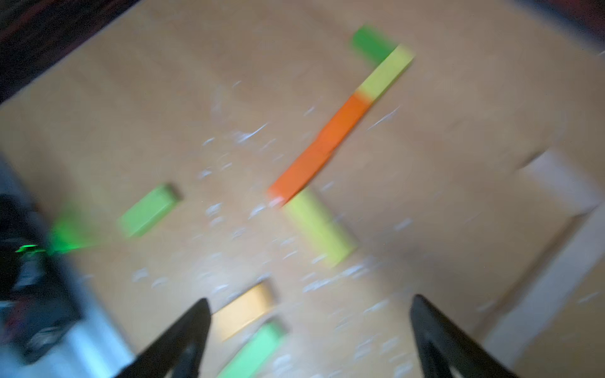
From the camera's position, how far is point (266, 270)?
0.252 meters

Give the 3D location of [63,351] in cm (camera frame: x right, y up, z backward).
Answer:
(-27.5, -17.3, -24.0)

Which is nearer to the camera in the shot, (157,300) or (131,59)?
(157,300)

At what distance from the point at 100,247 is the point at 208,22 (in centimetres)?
34.5

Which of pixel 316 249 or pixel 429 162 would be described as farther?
pixel 429 162

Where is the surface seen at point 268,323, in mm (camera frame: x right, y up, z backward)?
(-40, -139, -231)

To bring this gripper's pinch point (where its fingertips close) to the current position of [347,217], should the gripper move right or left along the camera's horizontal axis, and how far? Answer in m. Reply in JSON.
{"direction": "right", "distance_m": 0.052}

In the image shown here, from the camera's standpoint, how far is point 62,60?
33.7 centimetres

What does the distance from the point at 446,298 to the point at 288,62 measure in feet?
1.173

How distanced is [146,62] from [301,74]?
0.244 metres

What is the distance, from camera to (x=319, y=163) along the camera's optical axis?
0.269m

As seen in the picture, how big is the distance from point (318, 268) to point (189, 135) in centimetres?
24.4

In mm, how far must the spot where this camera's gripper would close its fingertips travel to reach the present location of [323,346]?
177

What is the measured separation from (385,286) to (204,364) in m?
0.216

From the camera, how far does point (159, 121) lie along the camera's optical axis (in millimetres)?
305

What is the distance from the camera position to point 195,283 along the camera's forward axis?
9.90 inches

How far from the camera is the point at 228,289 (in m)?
0.248

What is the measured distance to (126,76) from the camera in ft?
1.067

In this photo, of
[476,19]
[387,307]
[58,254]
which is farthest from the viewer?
[476,19]

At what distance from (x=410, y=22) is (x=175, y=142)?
0.394 meters

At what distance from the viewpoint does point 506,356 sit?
0.212m

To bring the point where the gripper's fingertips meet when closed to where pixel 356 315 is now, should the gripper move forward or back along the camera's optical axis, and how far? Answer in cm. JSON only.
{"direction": "forward", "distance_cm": 14.2}

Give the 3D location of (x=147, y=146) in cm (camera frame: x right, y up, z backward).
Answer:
(-22.1, 5.4, -29.6)

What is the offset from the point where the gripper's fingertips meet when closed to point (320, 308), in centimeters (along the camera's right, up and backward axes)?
(1.7, -7.7, -14.5)

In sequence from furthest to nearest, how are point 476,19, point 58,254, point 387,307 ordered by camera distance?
point 476,19, point 58,254, point 387,307

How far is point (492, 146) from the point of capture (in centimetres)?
27.9
